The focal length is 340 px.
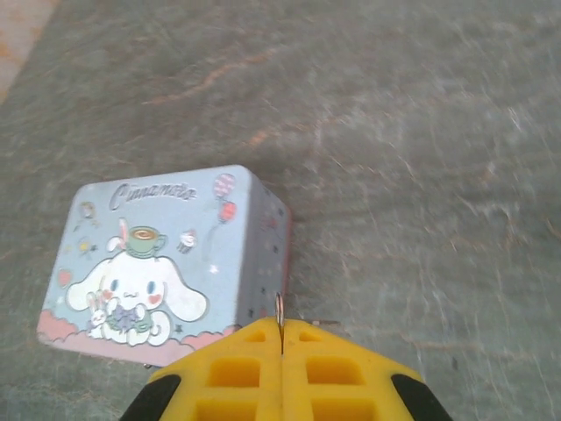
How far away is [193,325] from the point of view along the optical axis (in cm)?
20.4

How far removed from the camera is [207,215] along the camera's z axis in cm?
22.6

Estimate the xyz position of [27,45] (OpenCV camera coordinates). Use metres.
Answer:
(-0.491, -0.311, 0.651)

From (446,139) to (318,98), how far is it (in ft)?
0.39

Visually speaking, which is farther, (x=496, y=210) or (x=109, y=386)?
(x=109, y=386)

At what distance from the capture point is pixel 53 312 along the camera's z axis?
0.26 m

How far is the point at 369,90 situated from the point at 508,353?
0.22 meters

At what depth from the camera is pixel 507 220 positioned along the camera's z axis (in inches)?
8.71

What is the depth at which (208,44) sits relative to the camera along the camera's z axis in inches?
16.03

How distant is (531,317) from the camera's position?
20.0 centimetres

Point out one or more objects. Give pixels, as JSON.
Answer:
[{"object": "key", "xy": [280, 308]}]

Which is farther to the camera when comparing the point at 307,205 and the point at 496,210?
the point at 307,205

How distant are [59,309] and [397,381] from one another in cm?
27.4

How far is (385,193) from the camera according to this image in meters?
0.26

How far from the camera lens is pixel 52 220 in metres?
0.42

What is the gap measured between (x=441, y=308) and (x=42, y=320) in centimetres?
28.9

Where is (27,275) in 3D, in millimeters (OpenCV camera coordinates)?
(-305, 81, 403)

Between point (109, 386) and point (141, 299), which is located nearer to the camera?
point (141, 299)
